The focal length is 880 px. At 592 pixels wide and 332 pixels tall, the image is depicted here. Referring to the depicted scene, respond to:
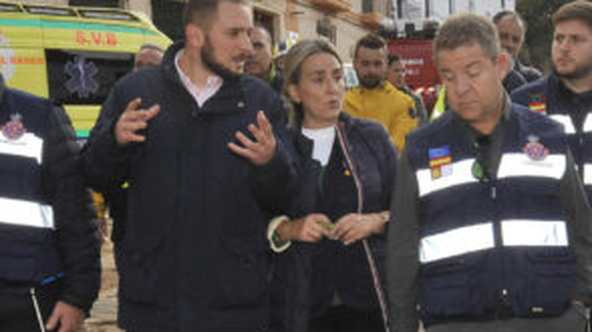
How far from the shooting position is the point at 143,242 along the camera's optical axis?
3.02 m

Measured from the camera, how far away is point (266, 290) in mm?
3128

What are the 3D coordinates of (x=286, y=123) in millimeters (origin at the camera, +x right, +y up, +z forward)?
(-32, 154, 3285)

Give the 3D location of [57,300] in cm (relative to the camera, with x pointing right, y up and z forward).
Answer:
(-84, -47, 310)

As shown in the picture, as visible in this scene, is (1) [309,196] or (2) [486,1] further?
(2) [486,1]

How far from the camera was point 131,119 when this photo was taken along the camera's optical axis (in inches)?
114

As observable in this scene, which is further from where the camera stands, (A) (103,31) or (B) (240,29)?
(A) (103,31)

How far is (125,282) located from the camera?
3.06 metres

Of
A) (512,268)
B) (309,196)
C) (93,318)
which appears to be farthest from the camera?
(93,318)

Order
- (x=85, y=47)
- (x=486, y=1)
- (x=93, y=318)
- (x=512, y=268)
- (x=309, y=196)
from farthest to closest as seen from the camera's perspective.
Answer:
1. (x=486, y=1)
2. (x=85, y=47)
3. (x=93, y=318)
4. (x=309, y=196)
5. (x=512, y=268)

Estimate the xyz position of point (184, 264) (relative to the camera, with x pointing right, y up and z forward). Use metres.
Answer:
(-0.38, -0.34, 3.00)

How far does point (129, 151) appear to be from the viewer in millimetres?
3019

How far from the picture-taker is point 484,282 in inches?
107

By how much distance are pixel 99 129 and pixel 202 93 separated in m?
0.38

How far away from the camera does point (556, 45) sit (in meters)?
3.91

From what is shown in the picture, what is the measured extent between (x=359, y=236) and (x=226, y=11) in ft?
2.95

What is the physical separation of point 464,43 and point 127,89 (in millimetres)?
1152

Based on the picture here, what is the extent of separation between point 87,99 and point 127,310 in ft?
33.7

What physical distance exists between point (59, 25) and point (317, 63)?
10056 millimetres

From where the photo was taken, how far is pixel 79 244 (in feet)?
10.1

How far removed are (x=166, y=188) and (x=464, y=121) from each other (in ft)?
3.37

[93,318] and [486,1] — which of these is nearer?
[93,318]

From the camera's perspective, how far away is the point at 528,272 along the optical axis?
2.73m
